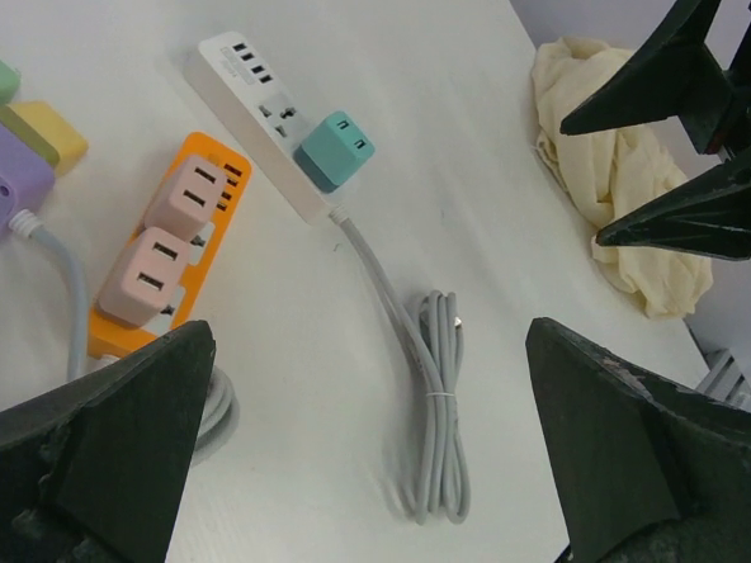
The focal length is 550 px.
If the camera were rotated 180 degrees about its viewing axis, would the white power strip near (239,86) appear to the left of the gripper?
no
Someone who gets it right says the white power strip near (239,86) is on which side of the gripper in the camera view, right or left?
left
